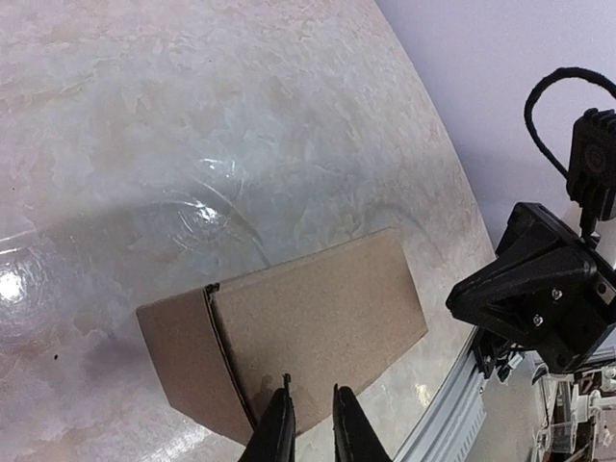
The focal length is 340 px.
Input: What's the distance from my viewpoint to pixel 541,67, in inches?
Output: 18.6 inches.
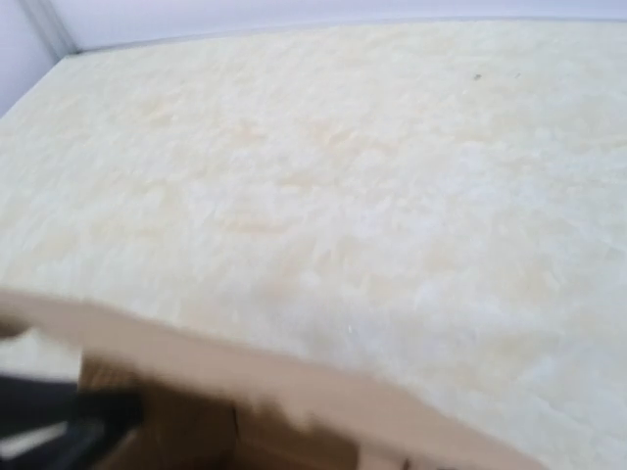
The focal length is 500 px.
Input: What's the distance from my viewpoint to pixel 461,118, in inches?
Output: 15.8 inches.
